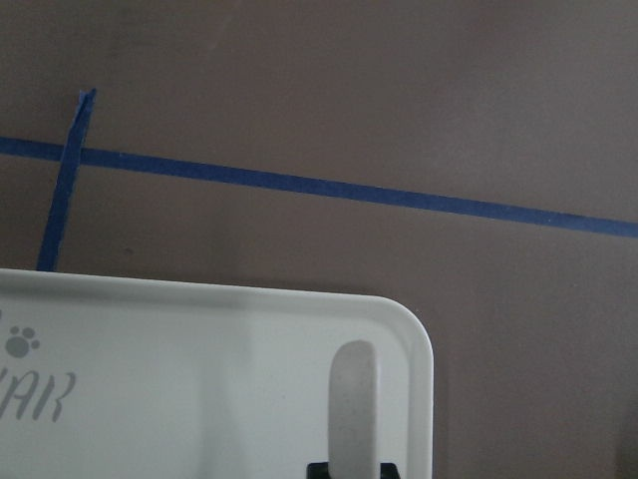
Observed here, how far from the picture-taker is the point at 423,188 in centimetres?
28.5

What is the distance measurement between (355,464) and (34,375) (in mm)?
175

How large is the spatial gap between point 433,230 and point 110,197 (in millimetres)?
187

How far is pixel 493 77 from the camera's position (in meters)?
0.309

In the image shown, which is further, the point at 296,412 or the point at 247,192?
the point at 247,192

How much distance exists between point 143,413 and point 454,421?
6.53 inches

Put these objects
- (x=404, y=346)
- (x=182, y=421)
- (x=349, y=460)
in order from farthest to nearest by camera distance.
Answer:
(x=404, y=346), (x=182, y=421), (x=349, y=460)

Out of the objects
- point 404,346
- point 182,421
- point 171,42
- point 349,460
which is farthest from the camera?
point 171,42

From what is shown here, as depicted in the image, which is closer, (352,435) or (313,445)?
(352,435)

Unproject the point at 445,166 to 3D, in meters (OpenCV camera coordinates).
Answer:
(0.078, -0.048, 0.290)

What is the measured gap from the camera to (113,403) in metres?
0.234

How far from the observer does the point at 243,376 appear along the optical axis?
0.246 metres

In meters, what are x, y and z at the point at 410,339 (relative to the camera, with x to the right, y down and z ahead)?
(0.050, 0.054, 0.257)

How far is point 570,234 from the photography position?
0.291 meters

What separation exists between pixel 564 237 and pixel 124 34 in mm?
299

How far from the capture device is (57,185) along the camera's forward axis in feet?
0.842

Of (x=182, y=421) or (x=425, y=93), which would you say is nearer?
(x=182, y=421)

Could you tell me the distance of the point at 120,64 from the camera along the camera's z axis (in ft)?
0.907

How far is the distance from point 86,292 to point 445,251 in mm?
201

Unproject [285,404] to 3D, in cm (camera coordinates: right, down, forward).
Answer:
(-1.8, 8.6, 24.5)

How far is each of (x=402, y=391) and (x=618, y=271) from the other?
6.27 inches

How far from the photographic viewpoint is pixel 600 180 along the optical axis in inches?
11.90

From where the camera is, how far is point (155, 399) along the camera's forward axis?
0.237 m
